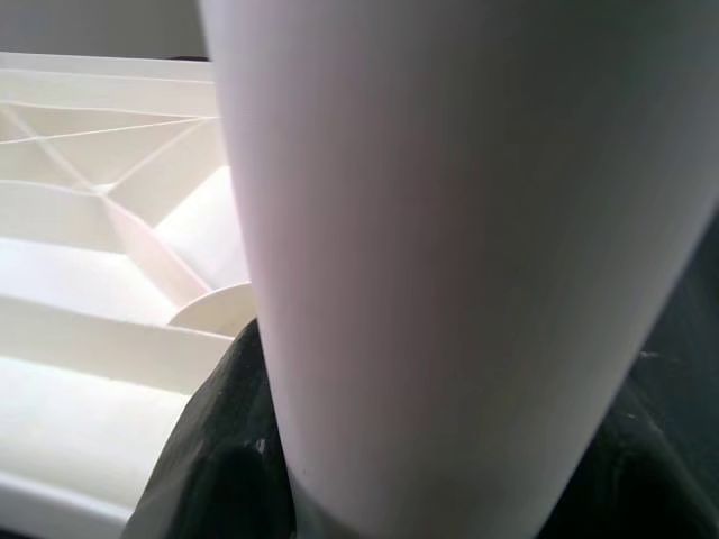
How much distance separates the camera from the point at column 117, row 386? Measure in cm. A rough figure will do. 13 cm
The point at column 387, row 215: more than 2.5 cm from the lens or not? yes
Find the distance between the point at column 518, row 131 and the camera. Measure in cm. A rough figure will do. 4 cm
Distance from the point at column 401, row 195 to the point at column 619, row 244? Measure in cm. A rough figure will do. 2 cm
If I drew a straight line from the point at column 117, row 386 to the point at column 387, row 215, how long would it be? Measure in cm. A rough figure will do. 12 cm
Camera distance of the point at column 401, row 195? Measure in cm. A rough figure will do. 4 cm
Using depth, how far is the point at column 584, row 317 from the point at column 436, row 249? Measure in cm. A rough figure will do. 2 cm
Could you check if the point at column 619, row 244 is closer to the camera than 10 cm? yes
